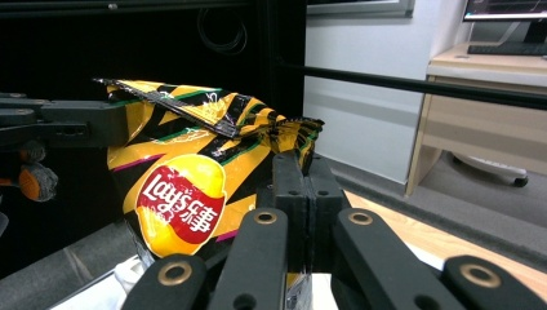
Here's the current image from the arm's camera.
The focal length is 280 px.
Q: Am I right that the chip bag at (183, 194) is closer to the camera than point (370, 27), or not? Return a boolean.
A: true
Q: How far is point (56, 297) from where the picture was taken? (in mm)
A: 1060 millimetres
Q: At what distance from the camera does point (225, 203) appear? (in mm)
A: 156 millimetres
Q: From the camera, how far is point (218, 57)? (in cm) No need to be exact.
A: 143 centimetres
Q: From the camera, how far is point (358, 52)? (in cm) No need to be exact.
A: 144 centimetres
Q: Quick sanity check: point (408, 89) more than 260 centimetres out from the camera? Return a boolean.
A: false
